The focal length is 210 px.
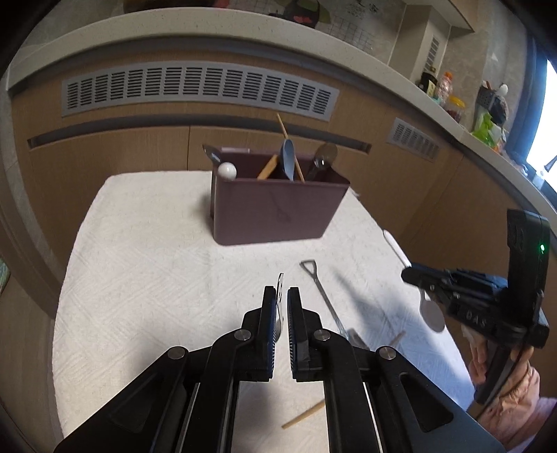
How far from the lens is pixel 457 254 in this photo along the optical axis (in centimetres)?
60.1

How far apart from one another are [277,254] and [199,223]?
123 mm

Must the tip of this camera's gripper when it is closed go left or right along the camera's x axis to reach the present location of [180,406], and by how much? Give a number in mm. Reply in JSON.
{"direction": "left", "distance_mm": 30}

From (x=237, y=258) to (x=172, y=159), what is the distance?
272 mm

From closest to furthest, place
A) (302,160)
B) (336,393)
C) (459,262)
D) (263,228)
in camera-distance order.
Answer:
1. (336,393)
2. (263,228)
3. (302,160)
4. (459,262)

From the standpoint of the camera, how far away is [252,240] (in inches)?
11.67

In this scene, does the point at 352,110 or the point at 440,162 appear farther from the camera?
the point at 440,162

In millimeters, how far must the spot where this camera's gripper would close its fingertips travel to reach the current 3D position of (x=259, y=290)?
125

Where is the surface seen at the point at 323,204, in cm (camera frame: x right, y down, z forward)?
(6.2, -4.4, 29.2)

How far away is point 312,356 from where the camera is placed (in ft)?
0.235

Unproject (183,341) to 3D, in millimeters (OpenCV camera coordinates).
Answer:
(-95, 104, 179)

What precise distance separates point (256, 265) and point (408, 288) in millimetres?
260

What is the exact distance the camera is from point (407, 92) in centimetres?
36.9

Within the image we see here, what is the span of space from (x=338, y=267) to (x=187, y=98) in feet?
1.293

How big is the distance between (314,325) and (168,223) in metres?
0.272

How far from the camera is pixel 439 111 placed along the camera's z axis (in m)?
0.418

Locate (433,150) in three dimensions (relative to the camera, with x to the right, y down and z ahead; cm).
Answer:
(53.5, -29.6, 55.7)

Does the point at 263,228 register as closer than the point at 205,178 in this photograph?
Yes

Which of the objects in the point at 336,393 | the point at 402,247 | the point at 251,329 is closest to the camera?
the point at 336,393

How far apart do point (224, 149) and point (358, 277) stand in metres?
0.268

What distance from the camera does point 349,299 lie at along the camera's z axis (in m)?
0.271

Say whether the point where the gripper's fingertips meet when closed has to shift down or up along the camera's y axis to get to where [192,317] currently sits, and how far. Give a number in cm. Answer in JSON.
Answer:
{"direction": "down", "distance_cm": 5.2}

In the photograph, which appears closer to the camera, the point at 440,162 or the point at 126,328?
the point at 126,328

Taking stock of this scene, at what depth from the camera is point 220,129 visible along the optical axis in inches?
14.82

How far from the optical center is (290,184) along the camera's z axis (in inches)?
9.66

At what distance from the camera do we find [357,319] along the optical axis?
250mm

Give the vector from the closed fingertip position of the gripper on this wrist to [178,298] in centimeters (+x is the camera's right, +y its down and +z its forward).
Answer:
(-11.1, 3.4, 8.1)
